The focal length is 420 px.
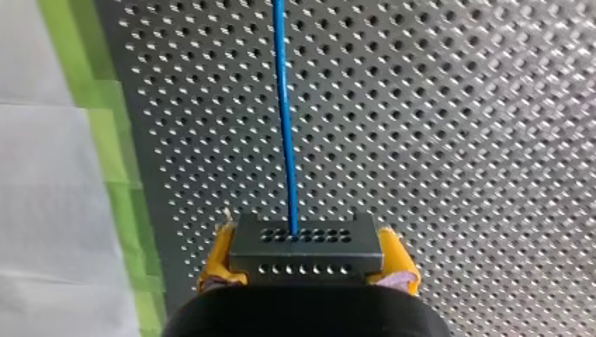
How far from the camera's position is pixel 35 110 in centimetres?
41.9

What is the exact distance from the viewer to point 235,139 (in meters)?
0.409

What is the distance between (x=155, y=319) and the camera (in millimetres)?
545

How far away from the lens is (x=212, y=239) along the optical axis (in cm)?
47.4

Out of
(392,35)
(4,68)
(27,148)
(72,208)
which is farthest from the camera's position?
(72,208)

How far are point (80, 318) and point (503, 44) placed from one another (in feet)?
1.927

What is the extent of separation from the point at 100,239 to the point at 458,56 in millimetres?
426

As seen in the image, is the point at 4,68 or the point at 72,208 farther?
the point at 72,208

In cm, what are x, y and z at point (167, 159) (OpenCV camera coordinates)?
(-13.4, -2.1, 43.0)

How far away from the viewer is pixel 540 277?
44.9 cm

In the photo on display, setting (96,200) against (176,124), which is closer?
(176,124)

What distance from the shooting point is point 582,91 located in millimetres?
355

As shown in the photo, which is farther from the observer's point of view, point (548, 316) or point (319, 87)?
point (548, 316)

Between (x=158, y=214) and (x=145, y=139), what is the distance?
8.8 centimetres

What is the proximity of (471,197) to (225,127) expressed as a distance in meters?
0.247

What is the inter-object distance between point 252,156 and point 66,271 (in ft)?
0.995

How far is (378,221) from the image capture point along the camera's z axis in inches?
17.28

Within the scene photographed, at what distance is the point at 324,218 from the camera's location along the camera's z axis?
17.51 inches

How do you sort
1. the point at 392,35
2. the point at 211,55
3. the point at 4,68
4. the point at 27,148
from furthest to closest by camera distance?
1. the point at 27,148
2. the point at 4,68
3. the point at 211,55
4. the point at 392,35

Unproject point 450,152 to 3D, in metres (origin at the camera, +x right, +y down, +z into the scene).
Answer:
(0.139, -0.026, 0.392)

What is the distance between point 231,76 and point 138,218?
0.199 meters

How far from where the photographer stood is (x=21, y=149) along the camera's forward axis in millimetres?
448

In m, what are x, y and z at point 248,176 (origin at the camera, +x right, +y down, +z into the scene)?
(-0.053, -0.004, 0.429)
